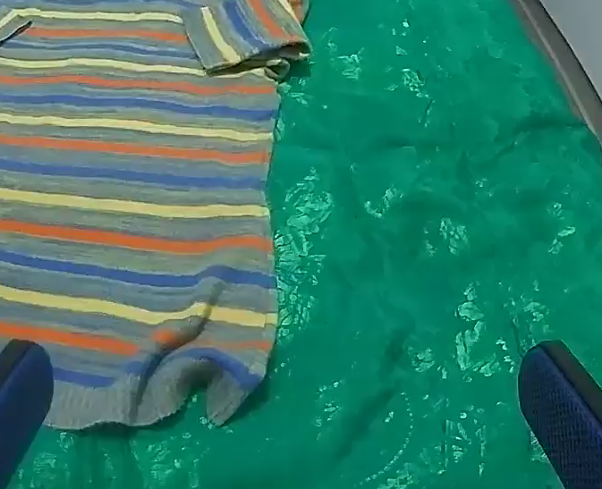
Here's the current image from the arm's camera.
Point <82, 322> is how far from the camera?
The camera is 30.6 cm from point <82, 322>.
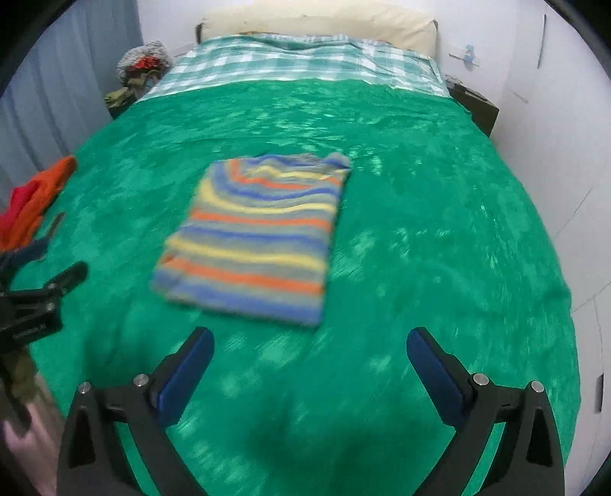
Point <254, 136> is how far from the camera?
The camera is 41.6 cm from point <254, 136>.
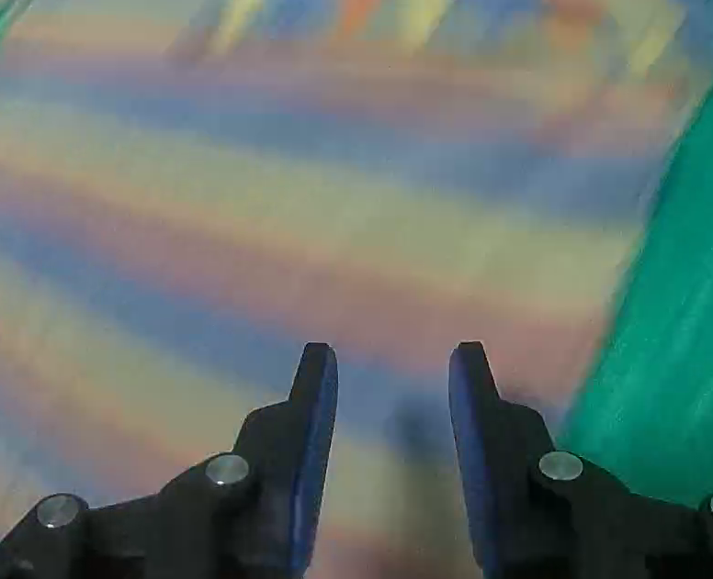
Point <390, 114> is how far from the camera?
The camera is 20.2 cm from point <390, 114>.
